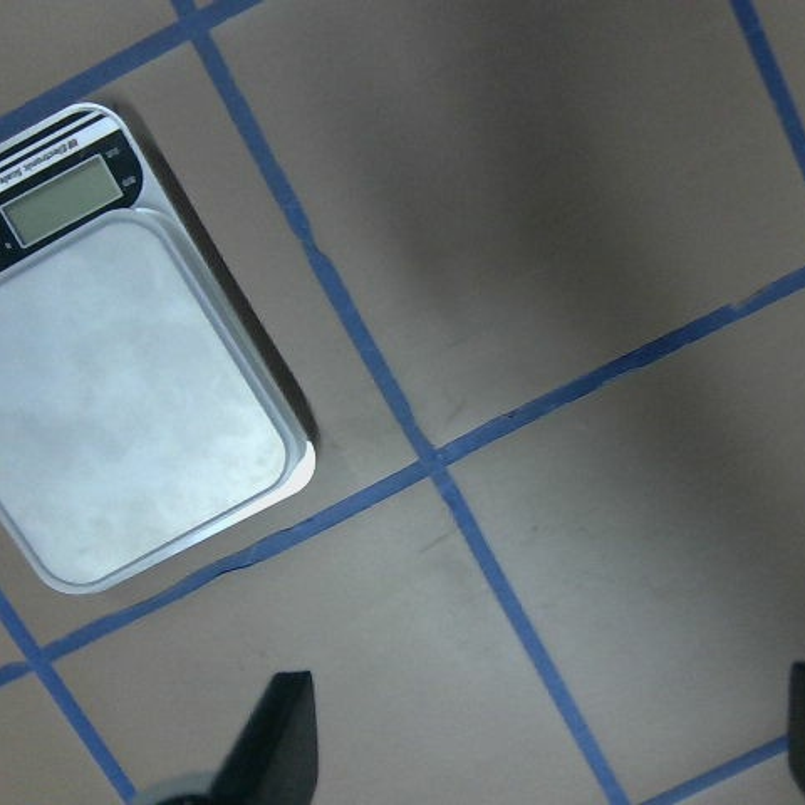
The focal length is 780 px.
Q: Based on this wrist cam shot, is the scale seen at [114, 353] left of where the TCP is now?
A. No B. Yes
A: B
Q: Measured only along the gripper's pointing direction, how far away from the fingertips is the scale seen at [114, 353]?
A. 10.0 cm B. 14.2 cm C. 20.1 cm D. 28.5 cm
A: C
